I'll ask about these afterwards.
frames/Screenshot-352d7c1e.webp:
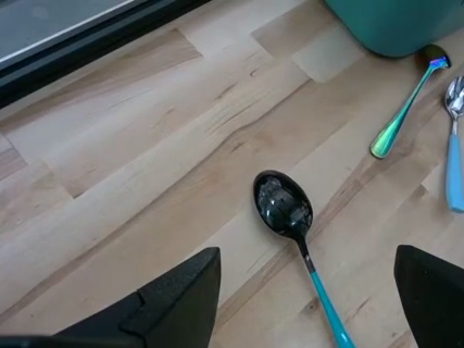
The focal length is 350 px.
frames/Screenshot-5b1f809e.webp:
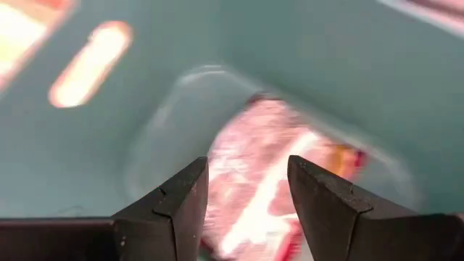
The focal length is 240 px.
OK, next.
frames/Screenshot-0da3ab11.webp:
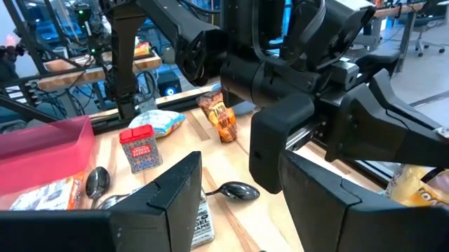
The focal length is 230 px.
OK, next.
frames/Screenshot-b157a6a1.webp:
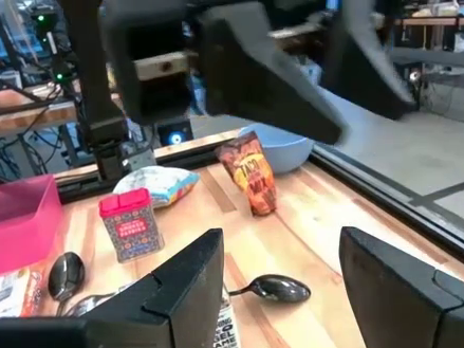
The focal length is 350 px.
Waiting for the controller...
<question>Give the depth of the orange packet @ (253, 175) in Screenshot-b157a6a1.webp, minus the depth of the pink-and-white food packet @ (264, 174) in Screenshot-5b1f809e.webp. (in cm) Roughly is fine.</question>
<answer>31 centimeters</answer>
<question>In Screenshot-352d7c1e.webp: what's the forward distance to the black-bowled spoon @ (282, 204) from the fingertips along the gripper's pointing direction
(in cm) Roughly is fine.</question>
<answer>roughly 16 centimeters</answer>
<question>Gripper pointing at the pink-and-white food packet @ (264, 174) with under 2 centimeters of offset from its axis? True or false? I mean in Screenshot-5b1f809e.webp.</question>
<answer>false</answer>
